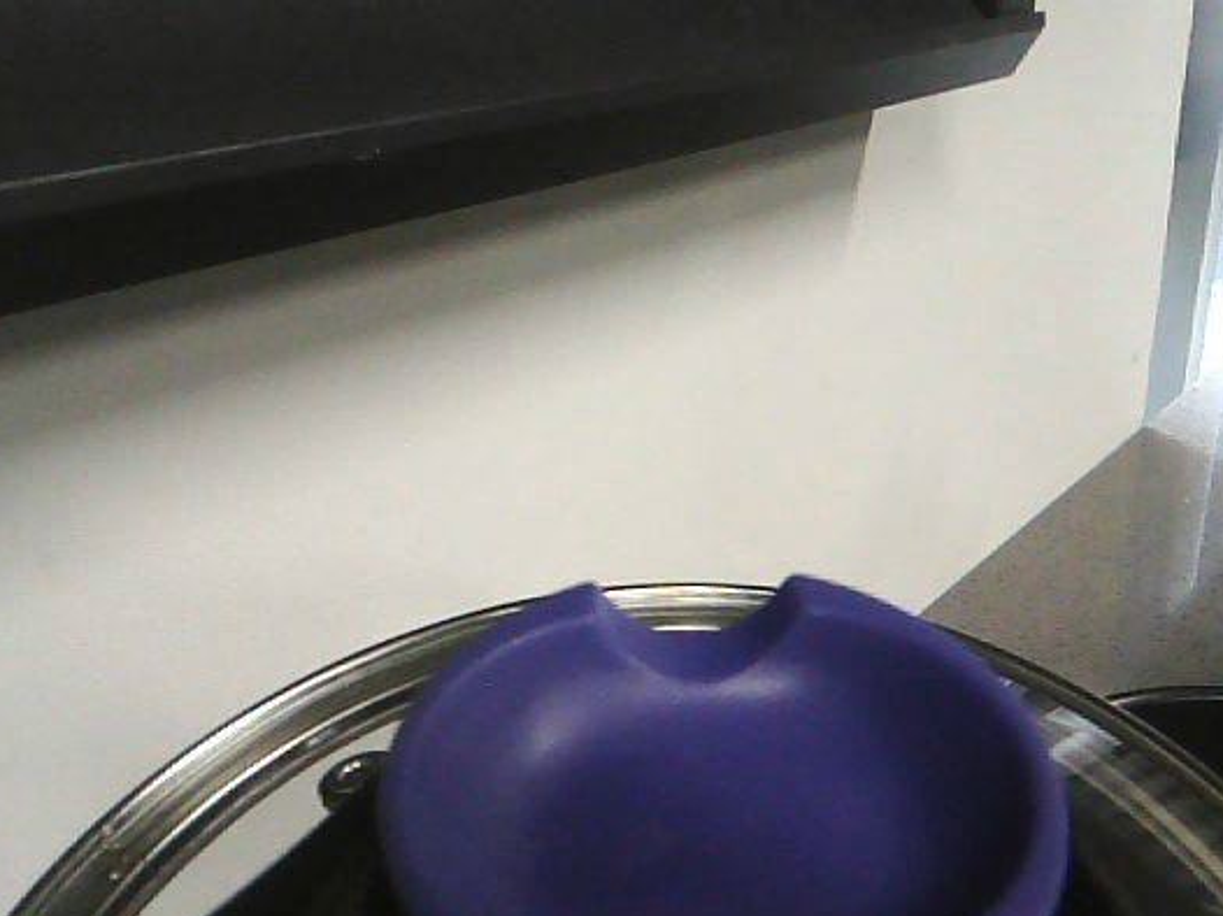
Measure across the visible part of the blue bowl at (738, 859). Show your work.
Actual size: about 5.8 cm
Opposite edges: (386, 850), (1066, 821)
Size in the image = sqrt((1066 - 386)^2 + (850 - 821)^2) = 681 px
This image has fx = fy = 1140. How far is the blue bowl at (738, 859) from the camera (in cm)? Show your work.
Depth = focal length * actual size / size in the image = 1140 * 5.8 / 681 = 9.7 cm
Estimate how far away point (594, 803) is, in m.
0.105
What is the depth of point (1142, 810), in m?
0.172
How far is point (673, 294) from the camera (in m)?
0.432
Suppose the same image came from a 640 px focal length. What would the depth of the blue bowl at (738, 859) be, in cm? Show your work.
Depth = focal length * actual size / size in the image = 640 * 5.8 / 681 = 5.5 cm
